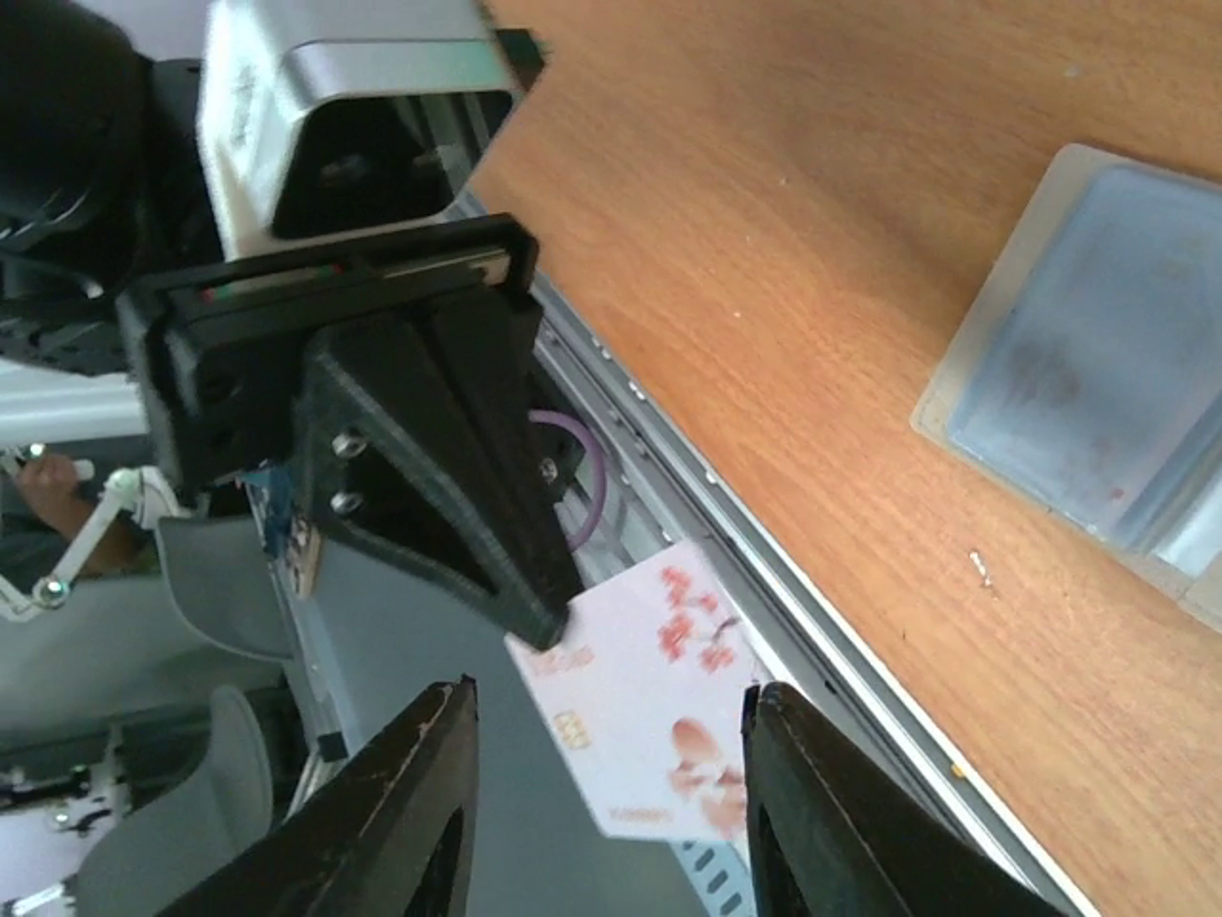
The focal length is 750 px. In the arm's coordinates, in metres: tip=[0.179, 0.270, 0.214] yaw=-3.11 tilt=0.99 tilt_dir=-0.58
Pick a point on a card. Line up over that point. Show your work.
Card: pixel (646, 679)
Spot straight below the gripper: (1144, 585)
Offset right in the picture ≈ -0.031 m
Offset up in the picture ≈ -0.007 m
Picture right, in the arm's axes = (cos(yaw), sin(yaw)) = (cos(-3.11), sin(-3.11)) = (-1.000, -0.032)
Picture up, in the arm's axes = (-sin(yaw), cos(yaw)) = (0.032, -1.000)
Move = offset right × picture right + offset up × picture up = -0.031 × (-1.000, -0.032) + (-0.007) × (0.032, -1.000) = (0.031, 0.008) m
Target = tip + move = (0.179, 0.270) + (0.031, 0.008) = (0.210, 0.278) m
Length of the move = √(0.031² + 0.008²) = 0.032 m
Already lined up (within 0.02 m)? 0.032 ≥ 0.02, so no
